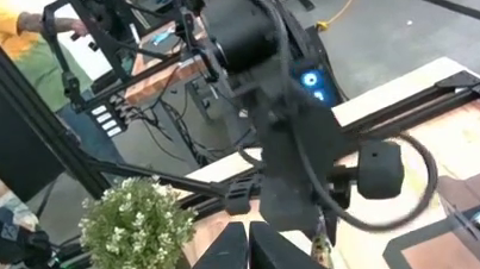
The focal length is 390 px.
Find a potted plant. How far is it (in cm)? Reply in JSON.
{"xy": [136, 225], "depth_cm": 57.6}
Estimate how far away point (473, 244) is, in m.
0.48
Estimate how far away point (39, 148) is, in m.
3.32
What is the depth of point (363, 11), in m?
3.37
